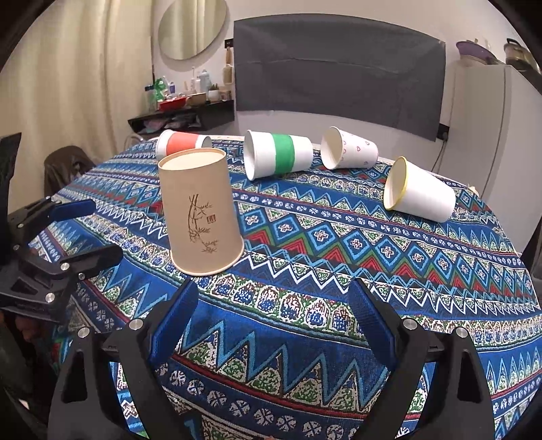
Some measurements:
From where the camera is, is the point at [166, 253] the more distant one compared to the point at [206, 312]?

yes

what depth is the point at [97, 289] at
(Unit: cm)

13.7 centimeters

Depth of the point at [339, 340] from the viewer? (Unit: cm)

11.9 centimeters

